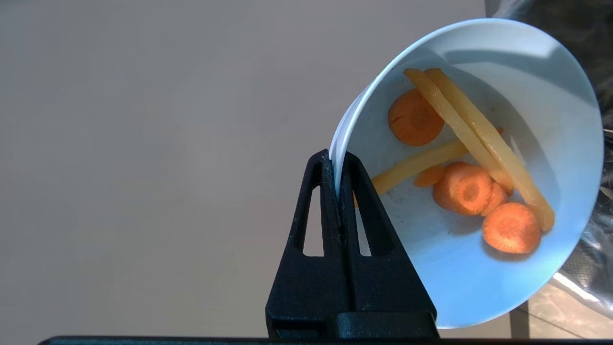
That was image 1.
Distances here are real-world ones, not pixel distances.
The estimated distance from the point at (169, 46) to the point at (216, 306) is 21.4 cm.
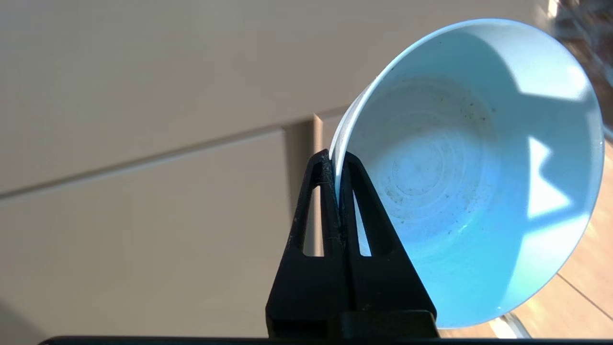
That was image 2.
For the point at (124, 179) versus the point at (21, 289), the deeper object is the point at (21, 289).
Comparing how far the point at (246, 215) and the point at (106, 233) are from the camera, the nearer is the point at (106, 233).
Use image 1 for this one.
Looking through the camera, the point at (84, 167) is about 25.7 cm away.
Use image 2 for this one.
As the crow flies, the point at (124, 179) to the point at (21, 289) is 16.5 cm.
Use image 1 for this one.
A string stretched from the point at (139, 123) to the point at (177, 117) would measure 3.3 cm.
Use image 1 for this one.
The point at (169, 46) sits 26.2 cm from the camera.
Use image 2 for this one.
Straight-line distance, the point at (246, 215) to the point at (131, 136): 13.0 cm.
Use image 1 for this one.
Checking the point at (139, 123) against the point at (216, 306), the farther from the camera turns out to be the point at (139, 123).
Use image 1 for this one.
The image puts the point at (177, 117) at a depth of 26.5 cm.
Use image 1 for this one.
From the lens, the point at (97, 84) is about 25.6 cm away.
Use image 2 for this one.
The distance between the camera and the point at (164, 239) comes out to 28.6 cm.
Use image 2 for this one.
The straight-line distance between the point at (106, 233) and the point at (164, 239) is 4.8 cm.
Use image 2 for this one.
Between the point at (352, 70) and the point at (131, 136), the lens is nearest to the point at (131, 136).
